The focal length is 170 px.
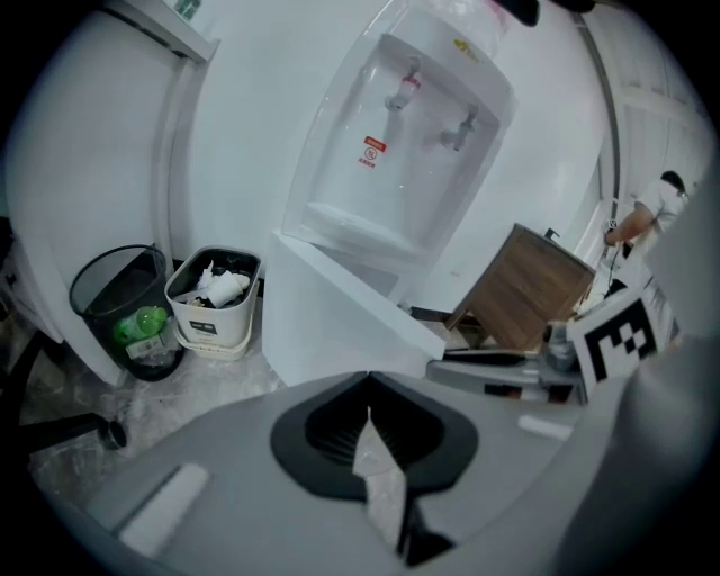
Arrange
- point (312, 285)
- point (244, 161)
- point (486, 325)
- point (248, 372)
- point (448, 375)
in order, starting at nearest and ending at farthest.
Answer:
point (448, 375)
point (312, 285)
point (244, 161)
point (248, 372)
point (486, 325)

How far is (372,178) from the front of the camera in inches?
9.36

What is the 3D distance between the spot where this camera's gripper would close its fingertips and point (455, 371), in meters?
0.074

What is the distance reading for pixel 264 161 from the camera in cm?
33.0

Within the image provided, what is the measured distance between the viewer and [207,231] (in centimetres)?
38.4

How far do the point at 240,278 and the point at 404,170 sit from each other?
0.446 m

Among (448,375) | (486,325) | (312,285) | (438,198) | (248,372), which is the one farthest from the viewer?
(486,325)

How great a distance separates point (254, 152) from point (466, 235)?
31.46 inches

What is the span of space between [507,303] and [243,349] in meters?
1.059

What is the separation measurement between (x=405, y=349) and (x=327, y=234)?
193mm

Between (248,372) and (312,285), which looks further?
(248,372)

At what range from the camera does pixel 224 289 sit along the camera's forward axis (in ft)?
1.115

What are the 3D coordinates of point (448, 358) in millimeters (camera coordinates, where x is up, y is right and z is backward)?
(-73, 90, -157)

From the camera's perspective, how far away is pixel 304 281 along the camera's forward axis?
0.220 m

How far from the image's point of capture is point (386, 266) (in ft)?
1.030

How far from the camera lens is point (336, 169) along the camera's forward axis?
0.713 feet

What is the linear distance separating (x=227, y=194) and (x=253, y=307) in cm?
31.7

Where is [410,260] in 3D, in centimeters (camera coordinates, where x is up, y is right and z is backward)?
(5.2, 9.2, -31.2)

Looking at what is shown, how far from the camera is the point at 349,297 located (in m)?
0.188

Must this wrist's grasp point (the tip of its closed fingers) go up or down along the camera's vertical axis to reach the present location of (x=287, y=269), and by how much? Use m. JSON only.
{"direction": "up", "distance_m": 0.080}

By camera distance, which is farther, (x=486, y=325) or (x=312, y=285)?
(x=486, y=325)

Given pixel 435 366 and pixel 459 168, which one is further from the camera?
pixel 459 168

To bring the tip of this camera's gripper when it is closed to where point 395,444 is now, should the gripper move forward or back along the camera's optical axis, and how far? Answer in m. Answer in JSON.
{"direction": "back", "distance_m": 0.030}

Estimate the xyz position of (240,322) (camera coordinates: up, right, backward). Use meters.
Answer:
(-0.076, -0.268, -0.327)

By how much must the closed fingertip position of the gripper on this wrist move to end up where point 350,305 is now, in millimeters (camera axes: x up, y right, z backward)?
(34, -20, -80)

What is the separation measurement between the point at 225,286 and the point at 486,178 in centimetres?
93.4

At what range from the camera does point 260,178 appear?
351 millimetres
